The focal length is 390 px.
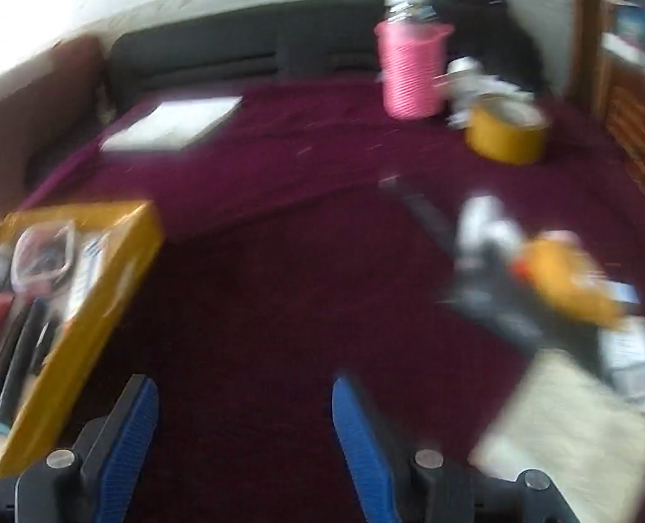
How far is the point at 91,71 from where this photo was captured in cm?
139.4

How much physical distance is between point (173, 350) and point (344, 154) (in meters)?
0.300

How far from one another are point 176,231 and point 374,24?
1292 mm

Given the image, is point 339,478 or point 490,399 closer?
point 339,478

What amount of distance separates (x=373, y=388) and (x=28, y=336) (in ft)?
0.909

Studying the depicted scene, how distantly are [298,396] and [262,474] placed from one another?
2.15 inches

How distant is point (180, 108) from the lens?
62.9 cm

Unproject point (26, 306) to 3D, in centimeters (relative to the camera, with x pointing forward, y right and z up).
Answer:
(27.8, -26.9, -3.8)

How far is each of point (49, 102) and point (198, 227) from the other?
1.411 m

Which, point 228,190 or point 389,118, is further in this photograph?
point 389,118

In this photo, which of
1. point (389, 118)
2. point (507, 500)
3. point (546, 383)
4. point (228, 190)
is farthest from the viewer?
point (389, 118)

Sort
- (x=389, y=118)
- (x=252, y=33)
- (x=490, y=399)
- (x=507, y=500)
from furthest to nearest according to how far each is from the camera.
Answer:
(x=252, y=33), (x=389, y=118), (x=490, y=399), (x=507, y=500)

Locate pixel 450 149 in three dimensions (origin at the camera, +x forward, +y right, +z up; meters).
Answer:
(0.449, 0.162, 0.137)

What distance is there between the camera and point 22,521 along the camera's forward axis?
0.040 m

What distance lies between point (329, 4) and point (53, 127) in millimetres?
1214

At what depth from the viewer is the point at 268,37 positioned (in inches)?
51.29

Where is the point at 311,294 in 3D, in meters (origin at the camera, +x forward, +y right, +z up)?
(0.290, -0.008, -0.025)

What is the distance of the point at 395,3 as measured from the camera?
435 millimetres

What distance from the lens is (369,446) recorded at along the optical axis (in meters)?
0.082

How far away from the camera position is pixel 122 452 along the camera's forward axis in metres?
0.073

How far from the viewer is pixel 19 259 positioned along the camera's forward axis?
292 mm

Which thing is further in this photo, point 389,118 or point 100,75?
point 100,75

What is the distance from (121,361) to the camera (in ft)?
0.812
